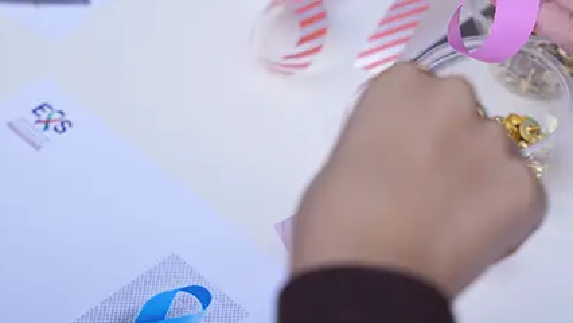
the clear plastic container @ (514, 92) end-to-end length - 0.065 metres.
